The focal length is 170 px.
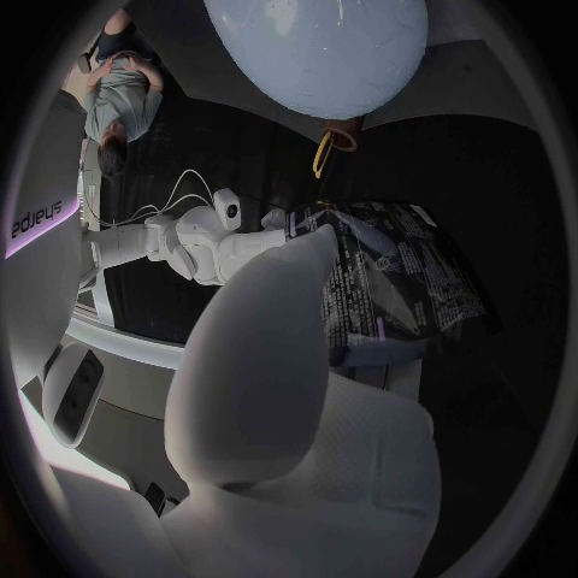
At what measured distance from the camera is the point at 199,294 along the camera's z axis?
4.151ft

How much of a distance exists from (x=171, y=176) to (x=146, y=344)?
1298 millimetres

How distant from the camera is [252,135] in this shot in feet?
2.87

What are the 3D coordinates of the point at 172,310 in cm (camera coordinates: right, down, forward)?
(-107.0, 14.7, 126.2)

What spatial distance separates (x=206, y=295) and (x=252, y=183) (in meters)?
0.81

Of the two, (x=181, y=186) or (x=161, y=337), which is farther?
(x=161, y=337)

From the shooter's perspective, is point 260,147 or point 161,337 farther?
point 161,337

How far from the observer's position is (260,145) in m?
0.91

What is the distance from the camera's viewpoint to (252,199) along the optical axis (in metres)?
1.07

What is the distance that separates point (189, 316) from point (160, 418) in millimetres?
766

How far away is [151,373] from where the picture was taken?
3.582 ft

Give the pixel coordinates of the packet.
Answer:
[399,283]

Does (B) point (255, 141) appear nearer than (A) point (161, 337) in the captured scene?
Yes

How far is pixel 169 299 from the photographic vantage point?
47.70 inches

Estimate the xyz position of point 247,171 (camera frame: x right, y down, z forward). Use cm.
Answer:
(-29.0, -64.4, 98.1)

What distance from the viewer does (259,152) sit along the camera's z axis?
0.93 m

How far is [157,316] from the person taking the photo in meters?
1.25

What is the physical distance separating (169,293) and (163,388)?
0.68 metres
